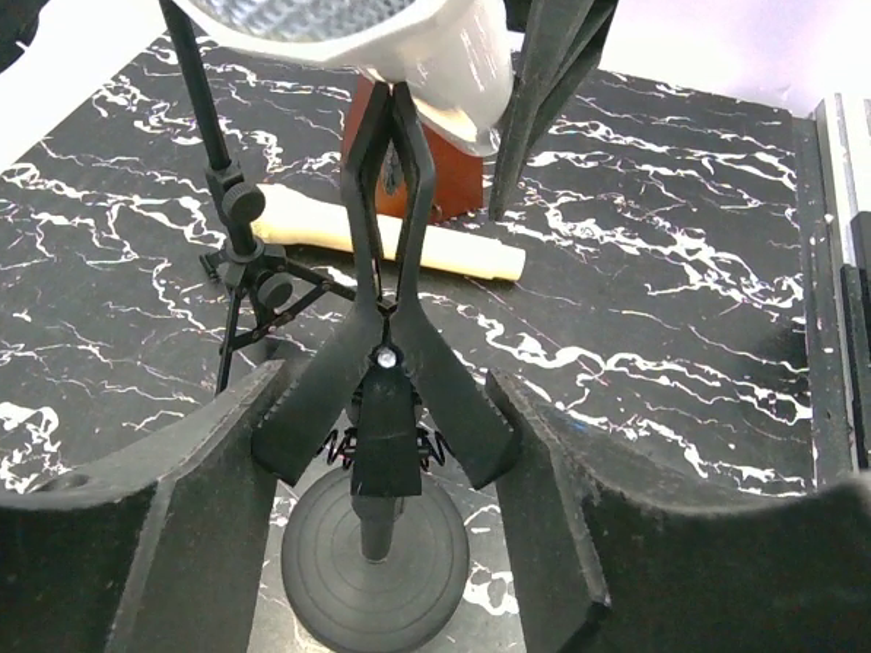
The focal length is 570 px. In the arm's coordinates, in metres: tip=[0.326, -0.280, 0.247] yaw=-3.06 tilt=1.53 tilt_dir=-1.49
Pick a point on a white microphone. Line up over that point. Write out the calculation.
White microphone: pixel (419, 19)
Spot straight below the gripper: (386, 377)
Error right in the image ≈ 0.004 m
Error up in the image ≈ 0.001 m
Image right, in the arm's axes = (cos(yaw), sin(yaw)) = (cos(-3.06), sin(-3.06)) = (-0.997, -0.082)
Image up, in the arm's axes = (-sin(yaw), cos(yaw)) = (0.082, -0.997)
Move = error right · image right + error up · image up = 0.004 · (-0.997, -0.082) + 0.001 · (0.082, -0.997) = (-0.004, -0.001) m
New position = tip + move = (0.326, -0.280) + (-0.004, -0.001) = (0.322, -0.281) m
Distance to move = √((-0.004)² + (-0.001)²) = 0.004 m
Lined up before moving (within 0.02 m)? 0.004 < 0.02, so yes
